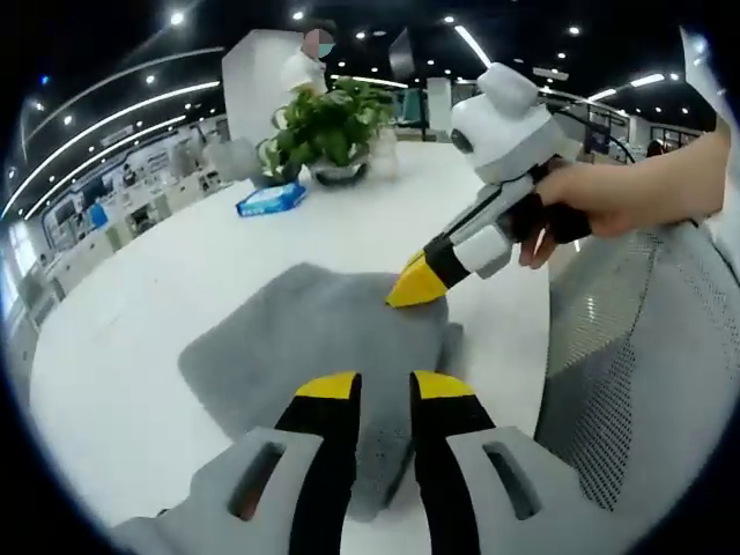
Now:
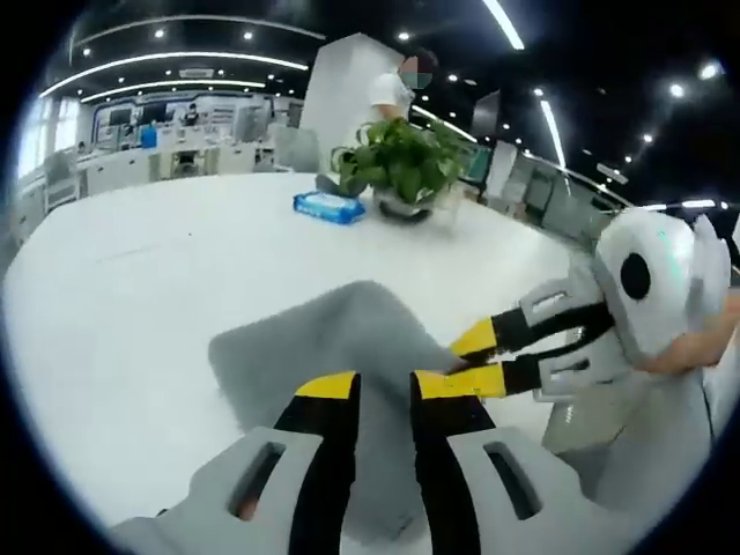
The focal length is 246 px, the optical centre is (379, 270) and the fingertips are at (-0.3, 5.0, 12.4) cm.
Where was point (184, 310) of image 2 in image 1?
[163, 347]
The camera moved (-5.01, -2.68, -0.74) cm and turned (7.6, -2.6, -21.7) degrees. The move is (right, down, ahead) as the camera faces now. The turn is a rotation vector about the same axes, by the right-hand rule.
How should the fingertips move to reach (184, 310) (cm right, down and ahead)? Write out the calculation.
In image 1: (163, 347)
Lens distortion: too large to triangulate
Depth by eye ≈ 22.0 cm
Right of the camera ≈ -23.2 cm
Down from the camera ≈ 4.8 cm
Offset = (right, down, depth) - fingertips = (-23.2, 4.8, 22.0) - (-0.3, 5.0, 12.4) = (-22.9, -0.2, 9.6) cm
Would closing now pinch that exact spot? no
